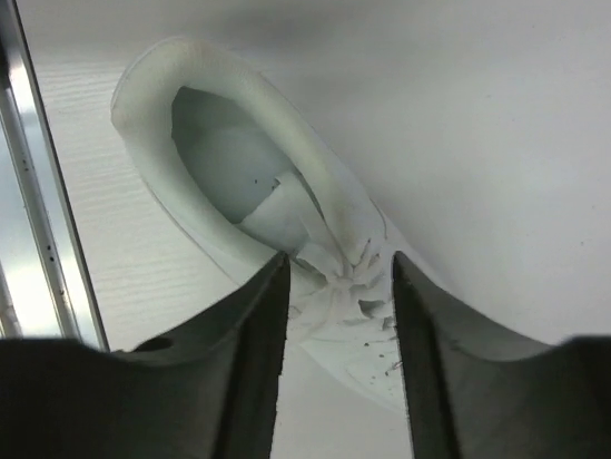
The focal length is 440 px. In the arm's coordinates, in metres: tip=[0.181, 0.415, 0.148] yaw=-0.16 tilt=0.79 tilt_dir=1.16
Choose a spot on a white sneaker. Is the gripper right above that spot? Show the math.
White sneaker: pixel (222, 150)
Going straight down, the gripper lands at: (324, 247)
Error right in the picture: about -0.041 m
Error up in the picture: about 0.040 m
Picture right, in the arm's axes = (cos(yaw), sin(yaw)) = (cos(-0.16), sin(-0.16)) = (0.987, -0.159)
Picture up, in the arm's axes = (-sin(yaw), cos(yaw)) = (0.159, 0.987)
Move = error right * picture right + error up * picture up = -0.041 * (0.987, -0.159) + 0.040 * (0.159, 0.987) = (-0.034, 0.046) m
Goal = tip + move = (0.181, 0.415) + (-0.034, 0.046) = (0.147, 0.461) m
Distance to move = sqrt((-0.034)^2 + 0.046^2) = 0.057 m
Lined up (within 0.02 m)? 0.057 >= 0.02, so no
